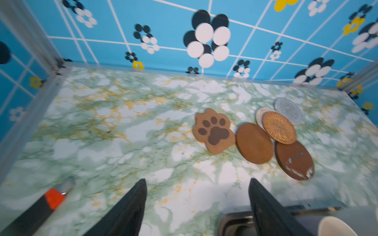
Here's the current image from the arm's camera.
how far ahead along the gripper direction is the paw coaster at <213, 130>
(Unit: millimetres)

239 mm

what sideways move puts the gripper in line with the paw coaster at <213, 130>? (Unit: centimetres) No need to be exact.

right: 5 cm

